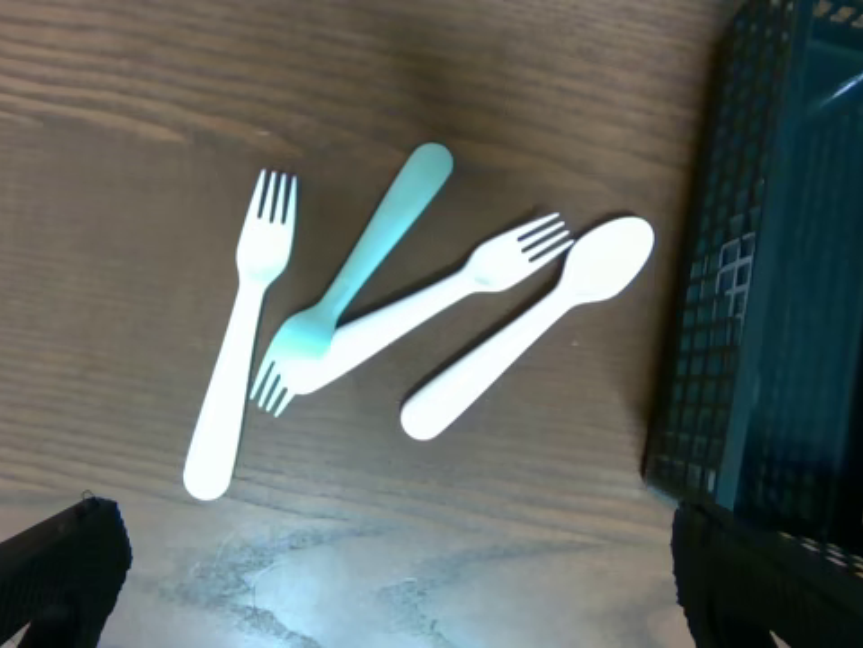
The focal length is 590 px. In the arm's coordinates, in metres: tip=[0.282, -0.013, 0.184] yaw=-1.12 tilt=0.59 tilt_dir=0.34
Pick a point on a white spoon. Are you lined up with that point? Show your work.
White spoon: pixel (534, 333)
Spot straight below the gripper: (360, 442)
Gap right in the image ≈ 0.087 m
Gap up in the image ≈ 0.055 m
Image right, in the arm's axes = (cos(yaw), sin(yaw)) = (cos(-1.12), sin(-1.12)) = (0.436, -0.900)
Image up, in the arm's axes = (-sin(yaw), cos(yaw)) = (0.900, 0.436)
Move = gap right · image right + gap up · image up = 0.087 · (0.436, -0.900) + 0.055 · (0.900, 0.436) = (0.087, -0.054) m
Goal = tip + move = (0.282, -0.013) + (0.087, -0.054) = (0.369, -0.067) m
Length of the move = √(0.087² + (-0.054)²) = 0.102 m
Lined up (within 0.02 m)? 0.102 ≥ 0.02, so no
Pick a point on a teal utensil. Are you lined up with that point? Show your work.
Teal utensil: pixel (373, 243)
Spot straight below the gripper: (360, 442)
Gap right in the image ≈ 0.005 m
Gap up in the image ≈ 0.100 m
Image right, in the arm's axes = (cos(yaw), sin(yaw)) = (cos(-1.12), sin(-1.12)) = (0.436, -0.900)
Image up, in the arm's axes = (-sin(yaw), cos(yaw)) = (0.900, 0.436)
Move = gap right · image right + gap up · image up = 0.005 · (0.436, -0.900) + 0.100 · (0.900, 0.436) = (0.092, 0.039) m
Goal = tip + move = (0.282, -0.013) + (0.092, 0.039) = (0.374, 0.026) m
Length of the move = √(0.092² + 0.039²) = 0.100 m
Lined up (within 0.02 m)? 0.100 ≥ 0.02, so no
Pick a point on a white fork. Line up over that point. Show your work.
White fork: pixel (240, 342)
Spot straight below the gripper: (360, 442)
Gap right in the image ≈ -0.061 m
Gap up in the image ≈ 0.048 m
Image right, in the arm's axes = (cos(yaw), sin(yaw)) = (cos(-1.12), sin(-1.12)) = (0.436, -0.900)
Image up, in the arm's axes = (-sin(yaw), cos(yaw)) = (0.900, 0.436)
Move = gap right · image right + gap up · image up = -0.061 · (0.436, -0.900) + 0.048 · (0.900, 0.436) = (0.017, 0.076) m
Goal = tip + move = (0.282, -0.013) + (0.017, 0.076) = (0.299, 0.063) m
Length of the move = √(0.017² + 0.076²) = 0.078 m
Already lined up (within 0.02 m)? 0.078 ≥ 0.02, so no
